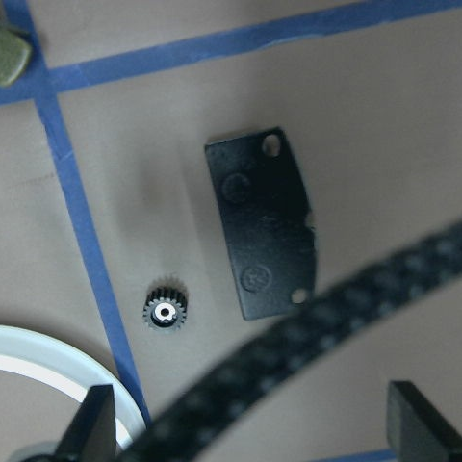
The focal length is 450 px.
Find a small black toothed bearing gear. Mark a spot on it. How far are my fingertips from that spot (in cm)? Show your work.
Where the fingertips would meet: pixel (248, 392), depth ~ 16.0 cm
Small black toothed bearing gear: pixel (165, 313), depth ~ 22.2 cm
Ahead = object depth - fingertip depth = 22.2 - 16.0 = 6.2 cm
Right of the fingertips ~ -3.6 cm
Down from the fingertips ~ -1.7 cm
Total distance = sqrt(ahead**2 + right**2 + down**2) = sqrt(6.2**2 + (-3.6)**2 + (-1.7)**2) = 7.4 cm
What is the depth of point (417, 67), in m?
0.189
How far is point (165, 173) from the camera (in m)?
0.204
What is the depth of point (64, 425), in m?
0.253
